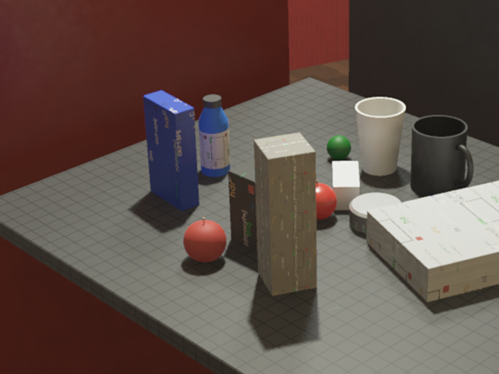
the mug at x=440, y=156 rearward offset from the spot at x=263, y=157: 0.3 m.
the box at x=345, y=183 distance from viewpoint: 2.0 m.
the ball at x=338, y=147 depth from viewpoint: 2.2 m.
